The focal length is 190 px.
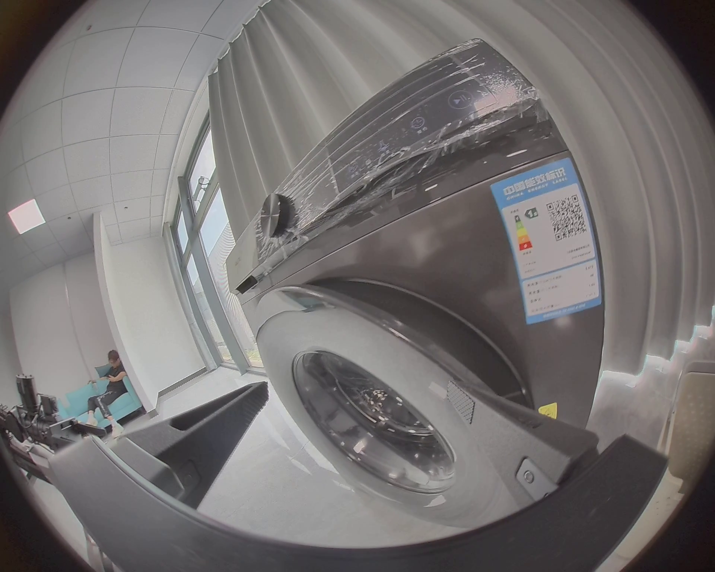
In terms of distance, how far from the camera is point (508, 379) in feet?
0.438

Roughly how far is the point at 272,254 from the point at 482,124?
0.277m

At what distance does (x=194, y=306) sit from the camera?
9.082 feet

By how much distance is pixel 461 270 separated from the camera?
5.55 inches

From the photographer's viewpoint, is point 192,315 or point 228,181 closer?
point 228,181

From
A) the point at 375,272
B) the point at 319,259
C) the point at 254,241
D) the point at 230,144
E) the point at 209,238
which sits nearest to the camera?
the point at 375,272

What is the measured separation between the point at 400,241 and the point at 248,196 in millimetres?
1037

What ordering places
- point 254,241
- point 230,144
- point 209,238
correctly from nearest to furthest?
point 254,241 < point 230,144 < point 209,238

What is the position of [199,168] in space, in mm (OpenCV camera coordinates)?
(-1871, -1378, 1654)

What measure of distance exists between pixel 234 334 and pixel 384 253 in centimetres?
265.3

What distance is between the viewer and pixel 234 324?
210.7cm

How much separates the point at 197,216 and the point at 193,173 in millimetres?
637

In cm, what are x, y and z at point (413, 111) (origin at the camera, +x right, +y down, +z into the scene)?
(4.4, -13.9, 11.8)

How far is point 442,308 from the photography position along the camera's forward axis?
0.160m

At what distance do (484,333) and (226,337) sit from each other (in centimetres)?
272.7

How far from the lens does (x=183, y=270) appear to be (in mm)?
2736

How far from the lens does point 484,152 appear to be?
0.104 meters

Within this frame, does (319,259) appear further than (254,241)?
No

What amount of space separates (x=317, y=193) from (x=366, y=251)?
82 mm

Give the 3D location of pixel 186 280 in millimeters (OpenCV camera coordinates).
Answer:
(-3035, -83, 2740)

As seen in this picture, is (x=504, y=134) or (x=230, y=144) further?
(x=230, y=144)

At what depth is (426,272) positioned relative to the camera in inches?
6.23

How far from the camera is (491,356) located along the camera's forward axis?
0.139 meters
